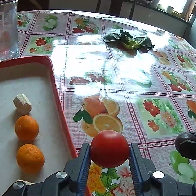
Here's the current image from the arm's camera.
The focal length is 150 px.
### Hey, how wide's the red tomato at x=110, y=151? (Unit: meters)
0.030

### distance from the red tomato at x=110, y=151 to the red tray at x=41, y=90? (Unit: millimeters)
198

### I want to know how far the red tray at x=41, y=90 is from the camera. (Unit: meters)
0.246

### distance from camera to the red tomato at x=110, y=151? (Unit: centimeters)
10.6

